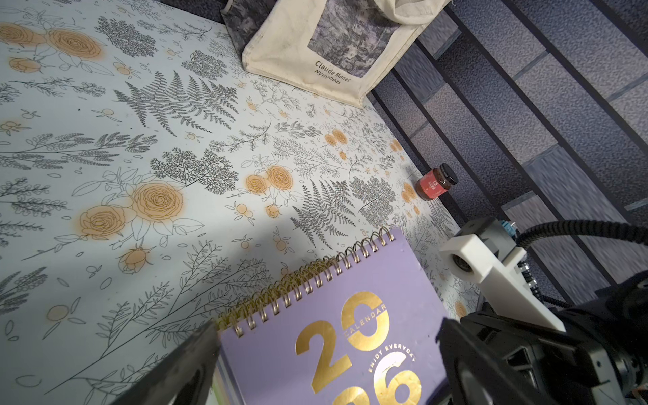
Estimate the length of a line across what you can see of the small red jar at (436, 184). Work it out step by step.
Physical size ≈ 5.9 cm
Endpoints: (428, 172), (442, 193)
Size in pixels = √((442 - 428)² + (193 - 172)²) = 25 px
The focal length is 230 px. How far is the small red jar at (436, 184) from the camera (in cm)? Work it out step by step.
Depth = focal length · physical size / size in pixels = 230 · 5.9 / 25 = 54.3 cm
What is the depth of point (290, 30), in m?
0.40
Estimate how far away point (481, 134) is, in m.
0.62
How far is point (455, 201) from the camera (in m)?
0.70
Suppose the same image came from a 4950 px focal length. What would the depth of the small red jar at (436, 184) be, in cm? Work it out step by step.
Depth = focal length · physical size / size in pixels = 4950 · 5.9 / 25 = 1168.2 cm
